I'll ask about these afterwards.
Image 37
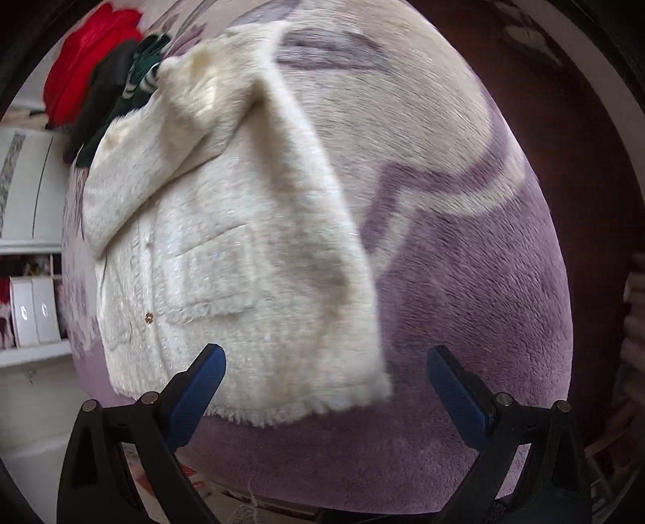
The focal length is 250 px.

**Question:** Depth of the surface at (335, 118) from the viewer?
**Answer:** approximately 15 cm

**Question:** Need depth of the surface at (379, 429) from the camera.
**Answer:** approximately 14 cm

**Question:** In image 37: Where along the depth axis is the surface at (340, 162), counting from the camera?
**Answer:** approximately 15 cm

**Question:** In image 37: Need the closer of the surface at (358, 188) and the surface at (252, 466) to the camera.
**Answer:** the surface at (358, 188)

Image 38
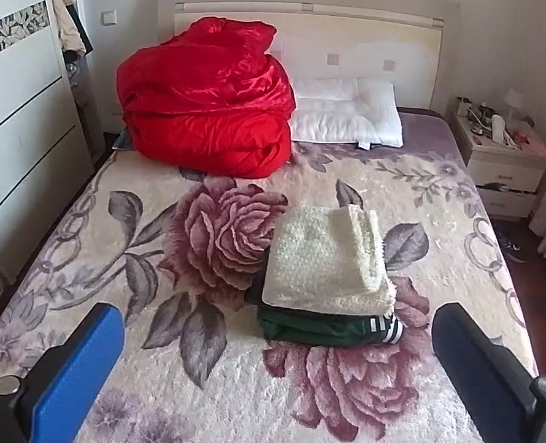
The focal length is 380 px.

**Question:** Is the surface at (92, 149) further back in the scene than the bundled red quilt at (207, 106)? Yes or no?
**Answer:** yes

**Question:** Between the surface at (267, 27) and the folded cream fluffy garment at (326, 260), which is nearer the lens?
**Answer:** the folded cream fluffy garment at (326, 260)

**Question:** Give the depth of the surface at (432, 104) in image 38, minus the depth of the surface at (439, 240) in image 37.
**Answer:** 146 cm

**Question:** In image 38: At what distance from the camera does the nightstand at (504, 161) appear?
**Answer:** approximately 144 cm

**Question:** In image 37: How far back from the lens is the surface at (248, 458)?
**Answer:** approximately 18 cm

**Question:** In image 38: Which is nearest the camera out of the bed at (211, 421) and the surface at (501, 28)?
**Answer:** the bed at (211, 421)

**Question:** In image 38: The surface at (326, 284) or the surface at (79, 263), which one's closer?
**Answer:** the surface at (326, 284)

